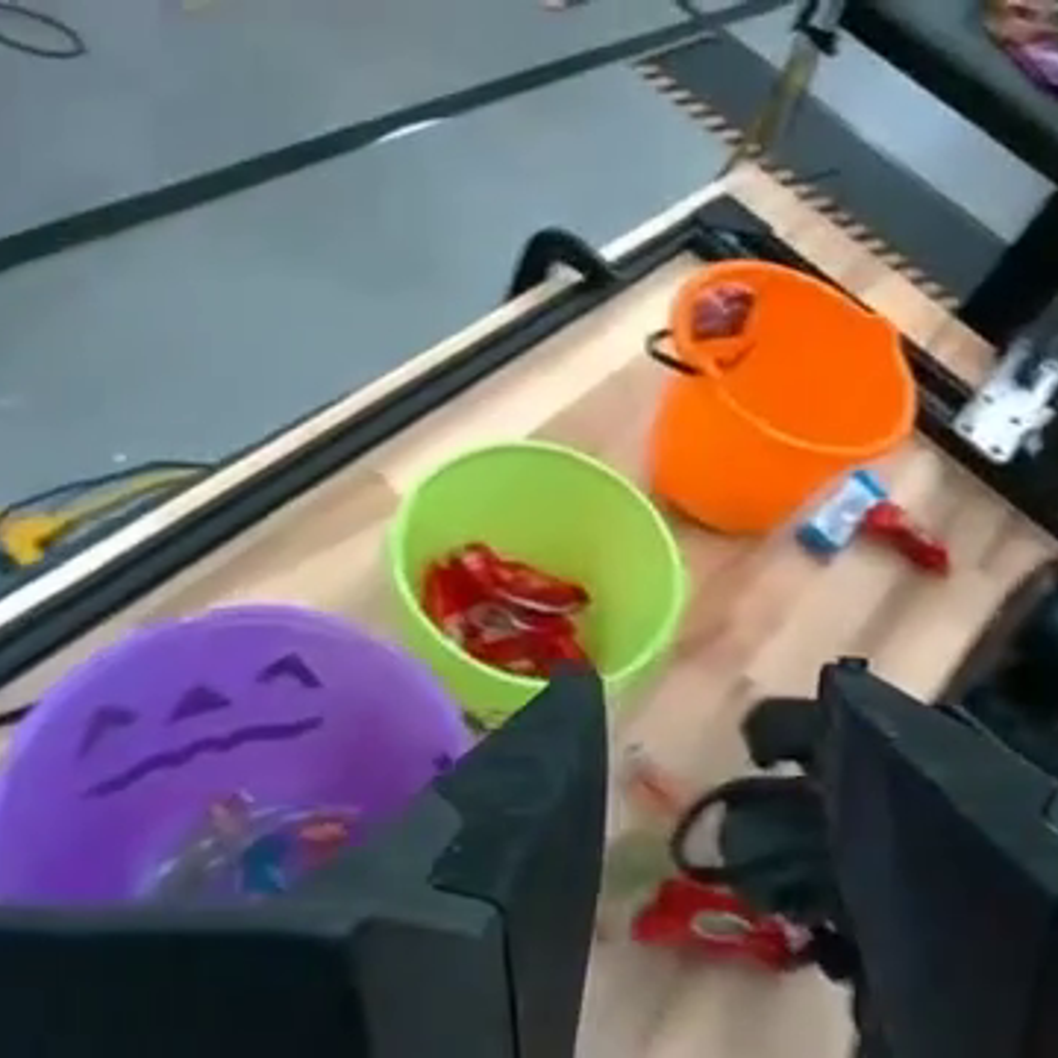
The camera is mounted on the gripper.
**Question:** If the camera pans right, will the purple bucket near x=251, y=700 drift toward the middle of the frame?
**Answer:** no

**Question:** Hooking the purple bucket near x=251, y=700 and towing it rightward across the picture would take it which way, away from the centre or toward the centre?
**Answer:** toward the centre

